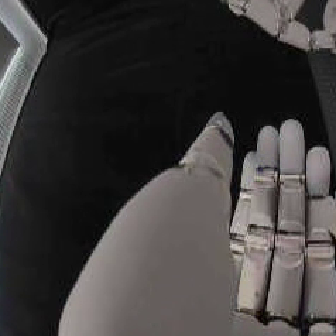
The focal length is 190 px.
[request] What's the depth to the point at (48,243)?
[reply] I'd say 725mm.
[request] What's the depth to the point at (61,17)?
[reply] I'd say 1356mm.
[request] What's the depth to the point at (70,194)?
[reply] I'd say 780mm.
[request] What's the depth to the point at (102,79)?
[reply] I'd say 992mm.
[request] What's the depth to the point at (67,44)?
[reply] I'd say 1344mm.
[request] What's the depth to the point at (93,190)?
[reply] I'd say 743mm.
